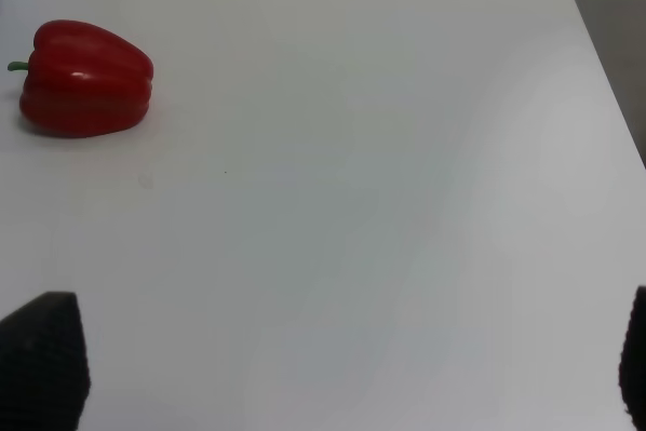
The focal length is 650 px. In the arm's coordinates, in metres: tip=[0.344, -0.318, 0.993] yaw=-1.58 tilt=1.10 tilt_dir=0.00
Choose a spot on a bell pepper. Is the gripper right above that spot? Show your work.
Bell pepper: pixel (85, 77)
Spot straight below the gripper: below the picture
Error right in the picture ≈ -0.186 m
Error up in the picture ≈ 0.295 m
Picture right, in the arm's axes = (cos(yaw), sin(yaw)) = (cos(-1.58), sin(-1.58)) = (-0.009, -1.000)
Picture up, in the arm's axes = (-sin(yaw), cos(yaw)) = (1.000, -0.009)
Move = error right × picture right + error up × picture up = -0.186 × (-0.009, -1.000) + 0.295 × (1.000, -0.009) = (0.297, 0.183) m
Target = tip + move = (0.344, -0.318) + (0.297, 0.183) = (0.641, -0.135) m
Distance to move = √(0.297² + 0.183²) = 0.349 m
Lined up (within 0.02 m)? 0.349 ≥ 0.02, so no
